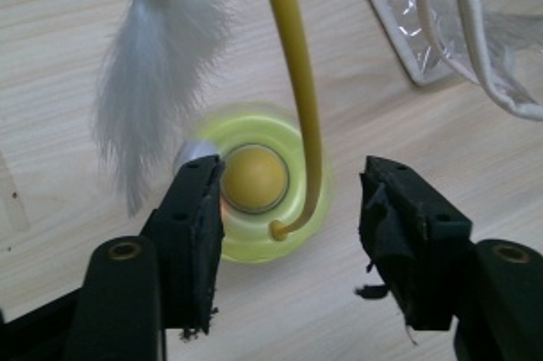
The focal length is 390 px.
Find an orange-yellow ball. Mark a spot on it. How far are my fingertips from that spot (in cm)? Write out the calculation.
Where the fingertips would meet: at (292, 193), depth ≈ 11.4 cm
Orange-yellow ball: at (254, 176), depth ≈ 19.7 cm
Forward = object depth - fingertip depth = 19.7 - 11.4 = 8.3 cm
Right of the fingertips ≈ -1.2 cm
Down from the fingertips ≈ -0.4 cm
Total distance = sqrt(forward^2 + right^2 + down^2) = sqrt(8.3^2 + (-1.2)^2 + (-0.4)^2) = 8.4 cm
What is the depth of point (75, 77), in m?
0.255
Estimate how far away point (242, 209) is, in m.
0.204
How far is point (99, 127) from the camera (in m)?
0.254
